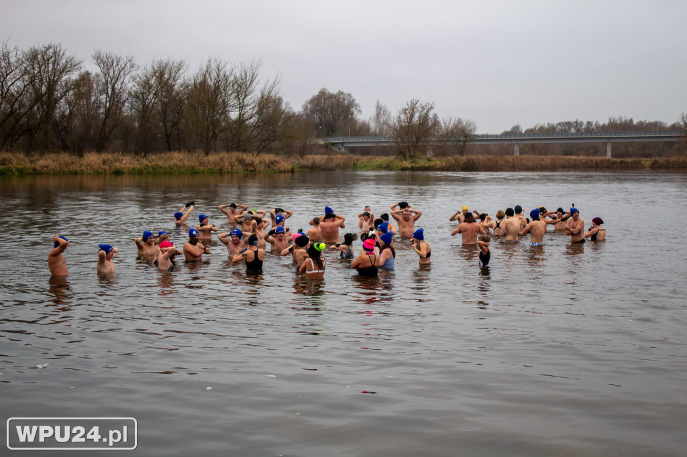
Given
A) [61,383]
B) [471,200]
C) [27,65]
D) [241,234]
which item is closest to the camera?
[61,383]

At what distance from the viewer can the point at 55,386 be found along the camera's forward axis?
614 cm

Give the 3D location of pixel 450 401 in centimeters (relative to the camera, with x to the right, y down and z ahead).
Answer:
(113, 182, 588)

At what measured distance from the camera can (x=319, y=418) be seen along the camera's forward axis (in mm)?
5520

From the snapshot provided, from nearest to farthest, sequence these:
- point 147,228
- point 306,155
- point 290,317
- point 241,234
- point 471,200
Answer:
point 290,317
point 241,234
point 147,228
point 471,200
point 306,155

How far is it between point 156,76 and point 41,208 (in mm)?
37221

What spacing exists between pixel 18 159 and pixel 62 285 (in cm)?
3968

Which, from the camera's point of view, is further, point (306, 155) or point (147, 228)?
point (306, 155)

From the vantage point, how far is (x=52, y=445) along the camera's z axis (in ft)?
16.9

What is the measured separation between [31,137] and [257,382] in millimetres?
52600

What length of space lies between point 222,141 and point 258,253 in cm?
5533

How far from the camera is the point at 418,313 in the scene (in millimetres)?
9070

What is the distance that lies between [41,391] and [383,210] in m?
19.7

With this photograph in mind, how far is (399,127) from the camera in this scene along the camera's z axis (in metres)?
75.3

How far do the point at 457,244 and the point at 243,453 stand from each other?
471 inches

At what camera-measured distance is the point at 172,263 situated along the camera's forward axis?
40.5ft

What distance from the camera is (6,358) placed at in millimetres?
6875

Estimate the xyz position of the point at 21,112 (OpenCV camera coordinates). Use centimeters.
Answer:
(-2812, -1009, 4853)

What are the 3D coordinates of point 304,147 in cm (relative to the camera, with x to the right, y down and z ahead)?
(-504, -1057, 7275)

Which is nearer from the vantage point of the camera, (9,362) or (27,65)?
(9,362)

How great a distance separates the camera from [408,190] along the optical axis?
36.8 meters

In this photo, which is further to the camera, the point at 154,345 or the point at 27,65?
the point at 27,65

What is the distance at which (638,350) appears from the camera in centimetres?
736
